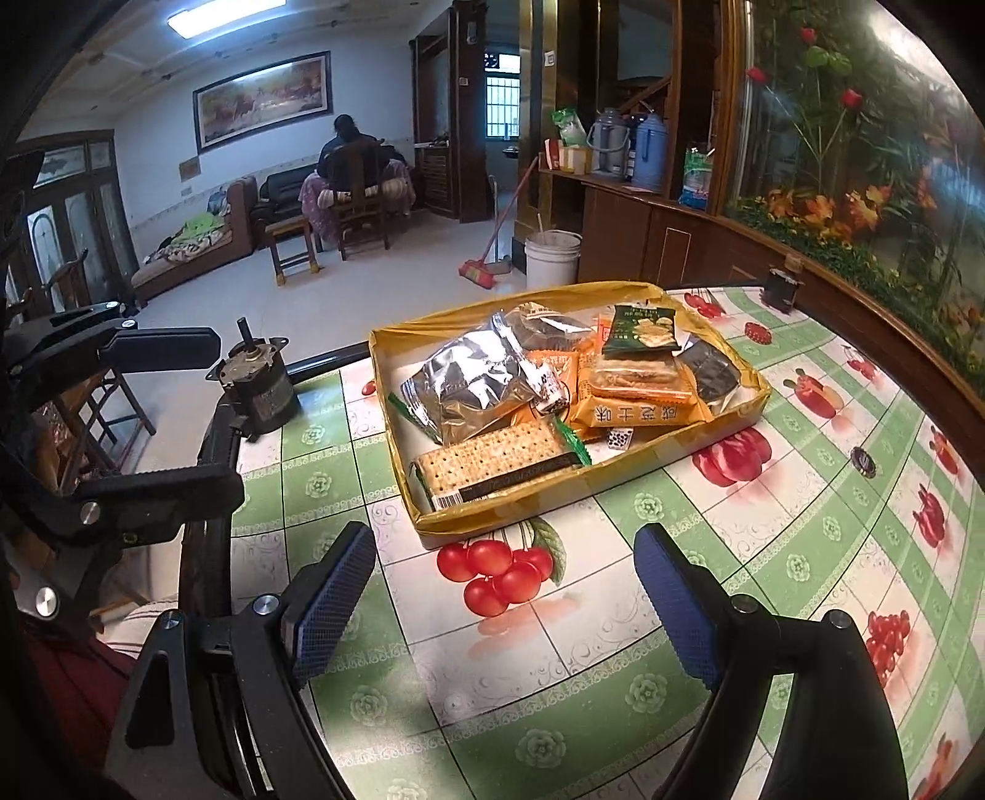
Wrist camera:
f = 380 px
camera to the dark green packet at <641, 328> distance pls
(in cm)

Around 24.7 cm

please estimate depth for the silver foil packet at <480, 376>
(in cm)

Around 24.3 cm

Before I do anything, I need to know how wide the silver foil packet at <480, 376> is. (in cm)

Around 8.6 cm

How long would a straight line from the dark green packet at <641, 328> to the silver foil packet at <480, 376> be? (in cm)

Around 11.7 cm

